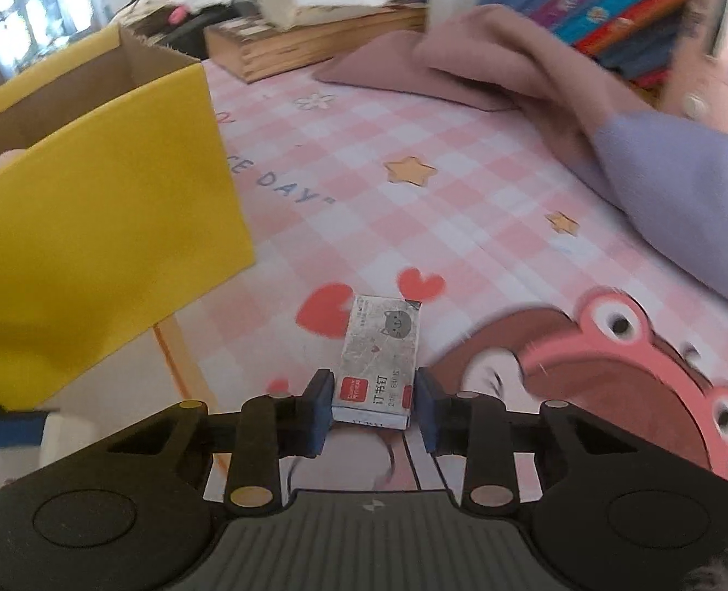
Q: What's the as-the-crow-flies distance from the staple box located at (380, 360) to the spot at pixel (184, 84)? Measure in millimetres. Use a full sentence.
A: The straight-line distance between the staple box located at (380, 360) and the spot at pixel (184, 84) is 131 mm.
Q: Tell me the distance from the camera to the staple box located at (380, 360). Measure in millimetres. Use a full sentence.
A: The estimated depth of the staple box located at (380, 360) from the camera is 146 mm.
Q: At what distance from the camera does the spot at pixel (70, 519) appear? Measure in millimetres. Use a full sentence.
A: Seen from the camera, the spot at pixel (70, 519) lies at a depth of 43 mm.
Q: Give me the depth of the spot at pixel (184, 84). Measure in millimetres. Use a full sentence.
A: The spot at pixel (184, 84) has a depth from the camera of 134 mm.
